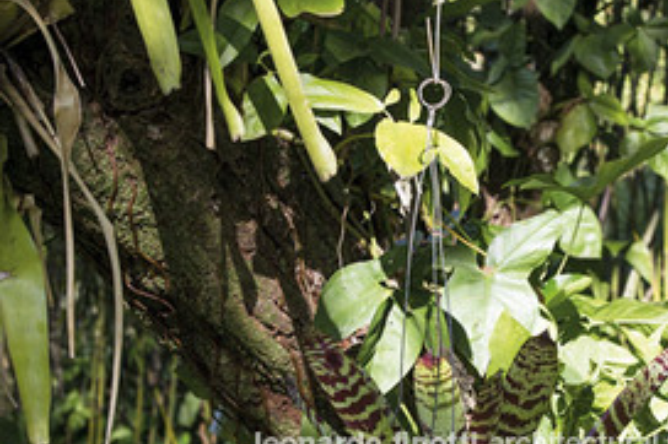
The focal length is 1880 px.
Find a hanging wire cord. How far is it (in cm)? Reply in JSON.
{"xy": [435, 226], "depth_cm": 217.3}
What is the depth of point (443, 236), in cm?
230.5
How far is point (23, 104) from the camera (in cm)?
208.1
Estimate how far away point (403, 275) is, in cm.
221.9
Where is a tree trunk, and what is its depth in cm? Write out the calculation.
Pixel: (197, 229)
Opposite edges: (79, 42), (305, 396)
Span in pixels = sqrt((305 - 79)^2 + (396 - 42)^2) = 420 px
Physical span: about 49.4 cm
Distance = focal length * physical span / span in pixels = 1880 * 49.4 / 420 = 221.1 cm
